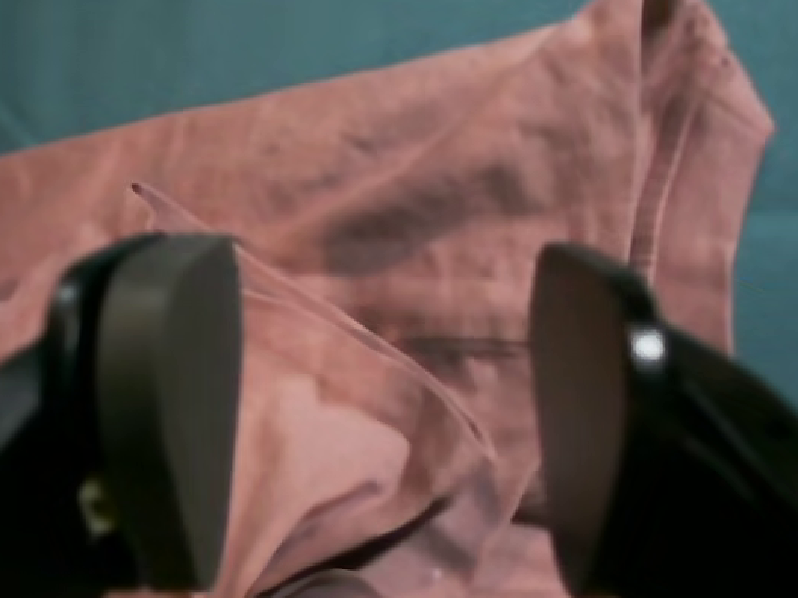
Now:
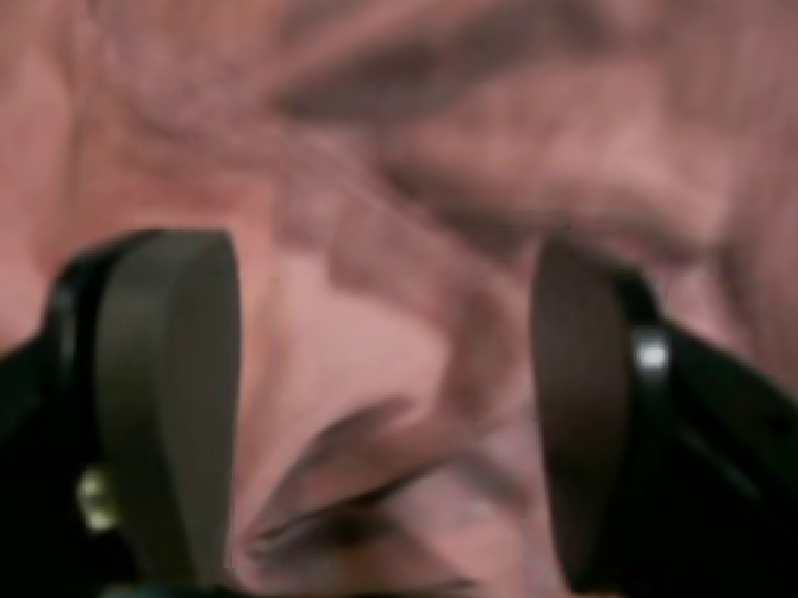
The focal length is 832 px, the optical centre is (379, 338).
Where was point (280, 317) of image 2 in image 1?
[277, 424]
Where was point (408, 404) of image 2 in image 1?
[376, 489]
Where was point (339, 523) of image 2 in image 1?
[322, 586]
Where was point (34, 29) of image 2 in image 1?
[89, 207]
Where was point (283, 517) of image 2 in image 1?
[276, 580]
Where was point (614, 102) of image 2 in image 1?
[530, 250]
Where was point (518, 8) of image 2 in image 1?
[456, 184]
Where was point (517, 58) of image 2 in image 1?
[457, 220]
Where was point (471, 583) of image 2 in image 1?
out of view
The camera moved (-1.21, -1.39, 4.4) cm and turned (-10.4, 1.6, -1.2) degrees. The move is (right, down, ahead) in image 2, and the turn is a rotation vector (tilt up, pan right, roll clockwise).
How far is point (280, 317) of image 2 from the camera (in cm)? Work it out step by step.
In image 1: (277, 424)
Lens distortion: small
Without the rotation = (277, 424) rotated by (10.4, -1.6, 1.2) degrees = (253, 270)
Parallax in y = 270 - 317 = -47 px
Pixels from centre = 270 - 338 = -68 px
Depth = (focal length * move down - pixels from centre * move ahead) / parallax = (832 * (-1.39) - (-68) * 4.4) / (-47) = (-1156.48 - (-299.2)) / (-47) = -857.28 / (-47) = 18.2 cm
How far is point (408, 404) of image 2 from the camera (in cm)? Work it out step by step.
In image 1: (376, 489)
Lens distortion: small
Without the rotation = (376, 489) rotated by (10.4, -1.6, 1.2) degrees = (351, 336)
Parallax in y = 336 - 404 = -68 px
Pixels from centre = 336 - 338 = -2 px
Depth = (focal length * move down - pixels from centre * move ahead) / parallax = (832 * (-1.39) - (-2) * 4.4) / (-68) = (-1156.48 - (-8.8)) / (-68) = -1147.68 / (-68) = 16.9 cm
